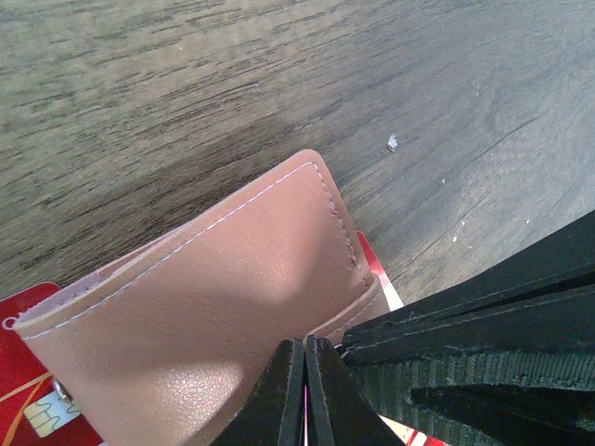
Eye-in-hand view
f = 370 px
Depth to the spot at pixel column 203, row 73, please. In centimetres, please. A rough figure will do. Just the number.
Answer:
10
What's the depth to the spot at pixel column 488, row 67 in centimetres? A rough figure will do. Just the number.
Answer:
17
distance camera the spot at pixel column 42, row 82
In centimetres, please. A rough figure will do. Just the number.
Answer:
8
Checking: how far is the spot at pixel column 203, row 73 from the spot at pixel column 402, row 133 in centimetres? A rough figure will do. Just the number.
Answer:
8
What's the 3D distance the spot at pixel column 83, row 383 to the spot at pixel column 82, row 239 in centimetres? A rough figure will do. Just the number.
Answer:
3
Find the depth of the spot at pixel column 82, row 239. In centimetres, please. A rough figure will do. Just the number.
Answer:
8
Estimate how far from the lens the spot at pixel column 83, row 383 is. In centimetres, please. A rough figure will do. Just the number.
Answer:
7
